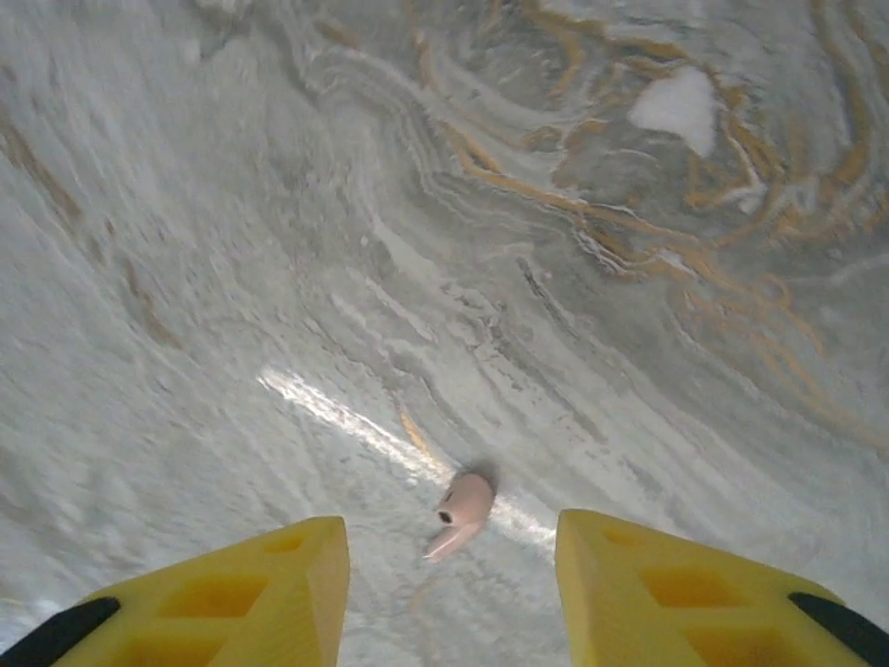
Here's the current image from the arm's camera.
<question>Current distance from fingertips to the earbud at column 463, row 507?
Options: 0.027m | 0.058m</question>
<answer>0.058m</answer>
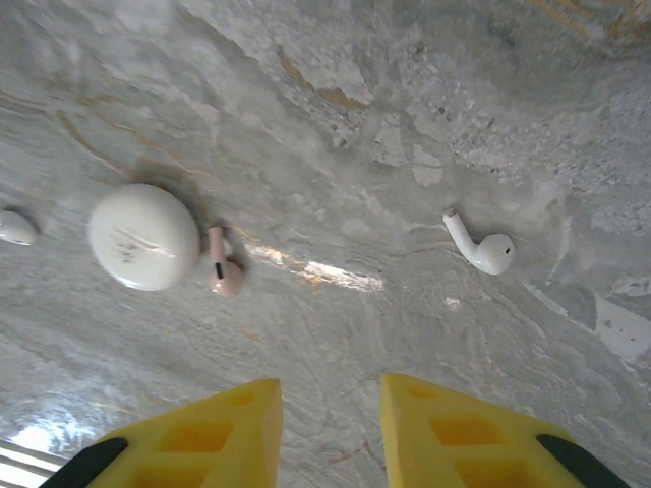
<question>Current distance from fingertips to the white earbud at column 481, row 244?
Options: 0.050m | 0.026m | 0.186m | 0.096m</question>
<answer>0.096m</answer>
